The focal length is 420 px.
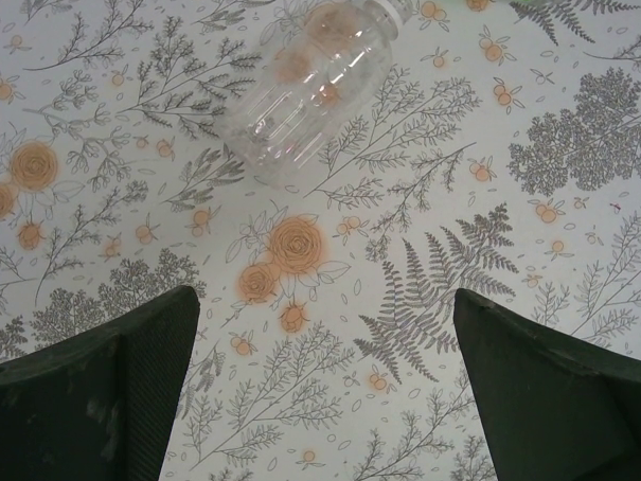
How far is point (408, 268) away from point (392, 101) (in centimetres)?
13.1

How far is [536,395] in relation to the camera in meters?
0.09

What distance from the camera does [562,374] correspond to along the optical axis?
0.08m

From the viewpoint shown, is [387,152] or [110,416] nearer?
[110,416]

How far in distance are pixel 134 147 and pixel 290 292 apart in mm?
170

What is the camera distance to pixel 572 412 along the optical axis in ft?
0.24

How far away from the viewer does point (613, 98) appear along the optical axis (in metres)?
0.32

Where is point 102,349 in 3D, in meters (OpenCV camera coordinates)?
(-0.048, 0.024, 0.091)

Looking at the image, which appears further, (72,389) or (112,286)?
(112,286)

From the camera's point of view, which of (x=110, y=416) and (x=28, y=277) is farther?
(x=28, y=277)

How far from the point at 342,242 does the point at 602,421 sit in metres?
0.26

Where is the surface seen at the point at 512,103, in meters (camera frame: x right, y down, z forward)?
(0.149, -0.106, 0.320)

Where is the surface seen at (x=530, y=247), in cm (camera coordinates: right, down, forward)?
(16.1, 0.5, 31.8)

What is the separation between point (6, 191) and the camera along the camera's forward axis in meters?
0.33

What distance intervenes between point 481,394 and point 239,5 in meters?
0.33

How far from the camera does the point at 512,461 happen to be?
10.0cm

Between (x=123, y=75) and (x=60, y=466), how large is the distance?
0.33m

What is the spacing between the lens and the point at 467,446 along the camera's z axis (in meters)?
0.32

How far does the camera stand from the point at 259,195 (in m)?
0.33

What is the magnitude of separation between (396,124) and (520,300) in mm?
166

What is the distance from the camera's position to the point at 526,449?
3.64 inches
